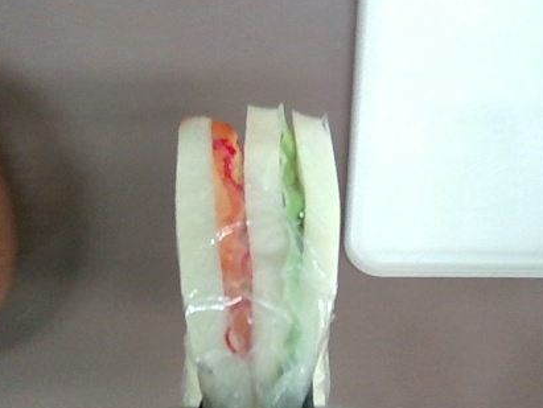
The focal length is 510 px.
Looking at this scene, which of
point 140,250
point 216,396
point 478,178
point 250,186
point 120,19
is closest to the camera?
point 216,396

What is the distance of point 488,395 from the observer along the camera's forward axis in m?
0.48

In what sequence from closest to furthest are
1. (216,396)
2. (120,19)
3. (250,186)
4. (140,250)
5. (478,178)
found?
(216,396) < (250,186) < (120,19) < (478,178) < (140,250)

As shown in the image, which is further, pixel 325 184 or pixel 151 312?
pixel 151 312

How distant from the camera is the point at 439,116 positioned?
0.39m

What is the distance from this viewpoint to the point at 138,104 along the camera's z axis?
1.312ft

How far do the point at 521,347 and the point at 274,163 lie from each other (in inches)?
16.13

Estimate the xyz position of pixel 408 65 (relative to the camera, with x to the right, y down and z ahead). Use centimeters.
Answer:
(10.5, -10.6, 37.8)

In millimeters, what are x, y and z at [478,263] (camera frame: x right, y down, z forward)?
(181, 52, 431)

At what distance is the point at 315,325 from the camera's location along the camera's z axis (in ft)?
0.45

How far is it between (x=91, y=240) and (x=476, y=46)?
0.34 m

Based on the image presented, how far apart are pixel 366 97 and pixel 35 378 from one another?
0.38 metres

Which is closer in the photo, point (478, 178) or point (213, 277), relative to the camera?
point (213, 277)

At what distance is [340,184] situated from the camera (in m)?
0.41

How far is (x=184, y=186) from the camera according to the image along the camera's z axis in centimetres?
15.5

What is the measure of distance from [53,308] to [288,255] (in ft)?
1.23

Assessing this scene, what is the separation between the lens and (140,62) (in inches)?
15.33

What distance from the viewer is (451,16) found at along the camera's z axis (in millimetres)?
365

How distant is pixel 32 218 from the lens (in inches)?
17.02

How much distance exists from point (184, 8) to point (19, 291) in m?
0.27

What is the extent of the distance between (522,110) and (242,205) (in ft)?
1.05

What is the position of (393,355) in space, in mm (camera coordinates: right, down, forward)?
(113, 141, 467)

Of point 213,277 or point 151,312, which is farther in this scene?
point 151,312
